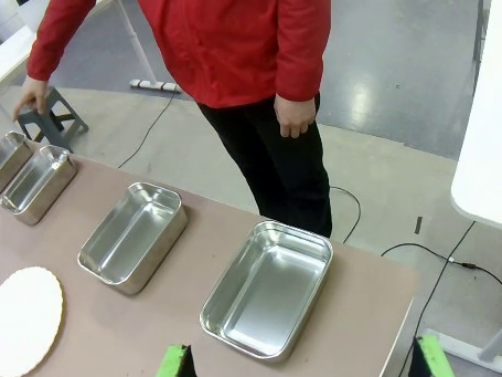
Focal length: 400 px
What's the actual width across the container seen at column 130, row 243?
=> About 19.1 centimetres.
how far away is the white plate seen at column 24, row 310 from the camera in this shot
=> About 62.4 centimetres.
